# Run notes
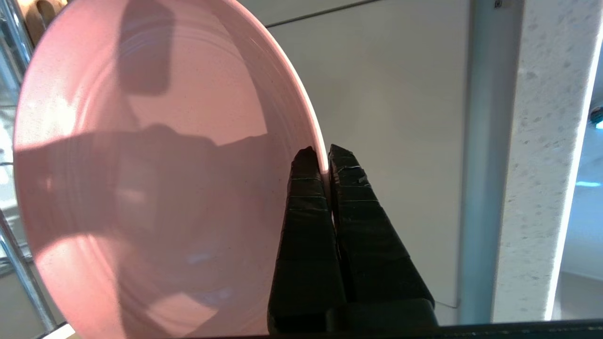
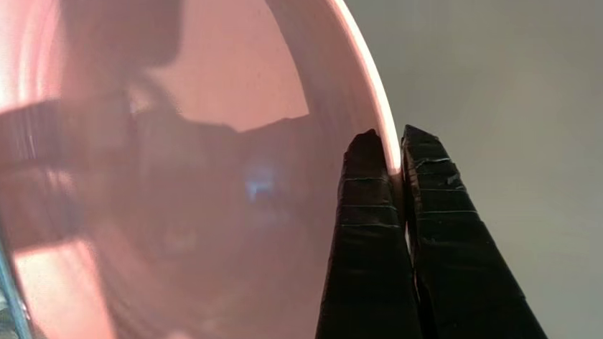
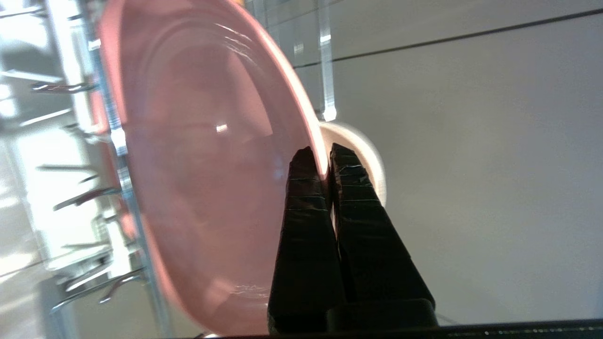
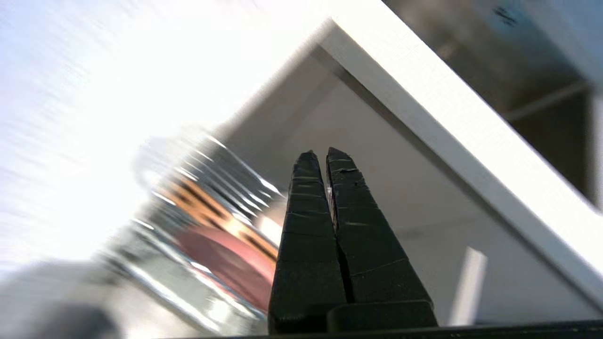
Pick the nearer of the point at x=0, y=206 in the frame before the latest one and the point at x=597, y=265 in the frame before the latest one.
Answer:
The point at x=597, y=265 in the frame before the latest one is closer.
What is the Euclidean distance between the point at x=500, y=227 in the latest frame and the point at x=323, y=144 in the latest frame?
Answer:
Best guess: 31 centimetres.
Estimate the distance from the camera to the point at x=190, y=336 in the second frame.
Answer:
Close to 20 centimetres.
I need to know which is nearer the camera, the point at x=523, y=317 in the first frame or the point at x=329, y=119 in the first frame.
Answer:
It looks like the point at x=523, y=317 in the first frame is nearer.
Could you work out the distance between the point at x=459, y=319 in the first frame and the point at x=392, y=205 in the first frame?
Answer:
Looks like 14 centimetres.
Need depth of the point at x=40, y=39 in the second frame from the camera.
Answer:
Roughly 20 centimetres.
